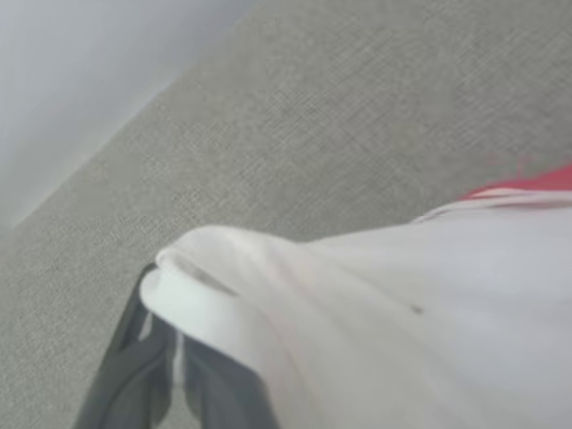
1. Between the point at <139, 145> and the point at <382, 161>, which is further from where the shot was taken?
The point at <139, 145>
2. What depth would a depth sensor at the camera report for the point at <236, 93>? A rough figure will do.
30 cm
3. Between the point at <236, 93> and the point at <344, 204>, what's the distance? A rough figure will do.
11 cm
4. Find the distance between the point at <342, 222> and the point at <382, 161>. A rough figure will do.
4 cm
